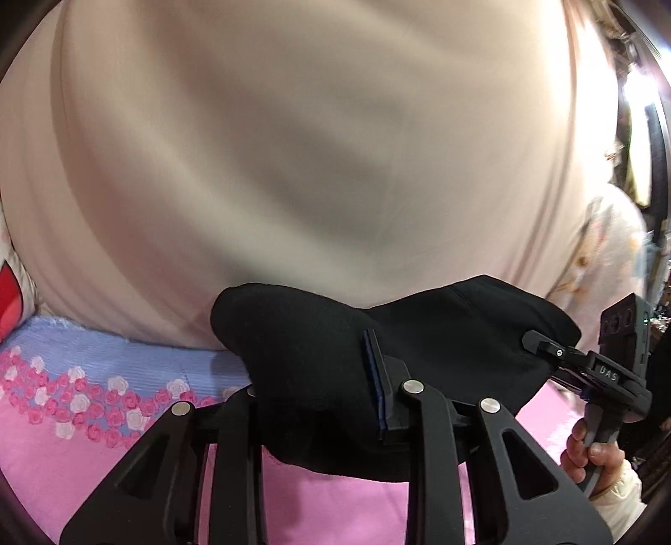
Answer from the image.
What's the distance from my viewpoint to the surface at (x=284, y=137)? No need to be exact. About 20 centimeters
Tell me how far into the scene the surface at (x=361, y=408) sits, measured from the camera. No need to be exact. About 8 centimeters
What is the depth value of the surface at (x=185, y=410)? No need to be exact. About 6 centimeters
